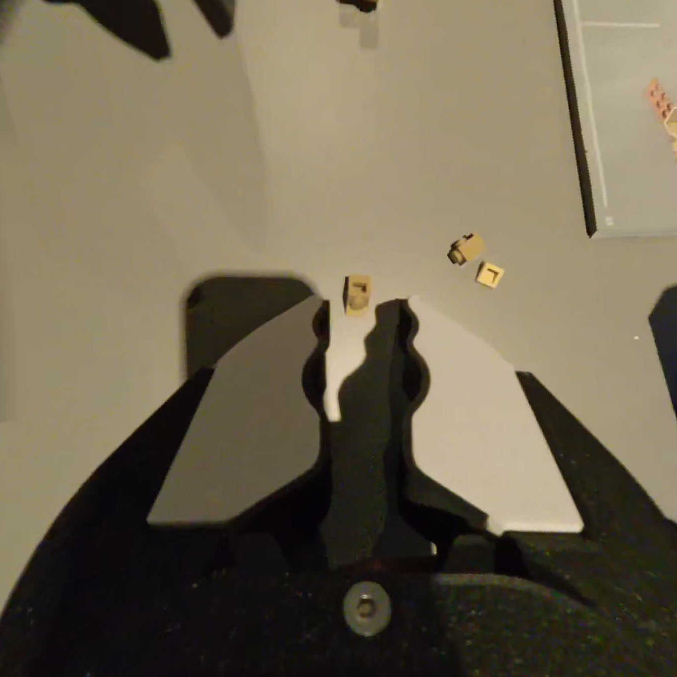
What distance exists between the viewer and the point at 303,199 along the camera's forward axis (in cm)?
15.6

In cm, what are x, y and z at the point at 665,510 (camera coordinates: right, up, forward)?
(12.8, -6.6, 14.9)

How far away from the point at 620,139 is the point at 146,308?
7.91 inches

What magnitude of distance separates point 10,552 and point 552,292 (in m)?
0.21

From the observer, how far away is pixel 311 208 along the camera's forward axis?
0.513 ft

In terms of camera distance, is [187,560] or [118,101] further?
[118,101]

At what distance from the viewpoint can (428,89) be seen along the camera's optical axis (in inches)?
6.39

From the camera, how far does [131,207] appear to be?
154mm

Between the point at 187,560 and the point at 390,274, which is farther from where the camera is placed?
the point at 390,274

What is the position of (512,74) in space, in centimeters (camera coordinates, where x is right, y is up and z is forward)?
(7.5, 11.4, 16.4)

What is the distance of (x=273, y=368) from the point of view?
0.314 ft

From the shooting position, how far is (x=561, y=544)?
2.34 inches

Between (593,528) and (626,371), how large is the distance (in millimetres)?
121

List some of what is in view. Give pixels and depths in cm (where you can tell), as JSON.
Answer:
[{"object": "grey instruction sheet", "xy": [664, 59]}, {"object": "tan tile", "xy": [489, 274], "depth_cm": 15.4}]

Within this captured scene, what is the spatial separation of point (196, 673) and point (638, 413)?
0.564 ft

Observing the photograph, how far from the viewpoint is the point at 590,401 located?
152 mm

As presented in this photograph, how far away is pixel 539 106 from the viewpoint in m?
0.16
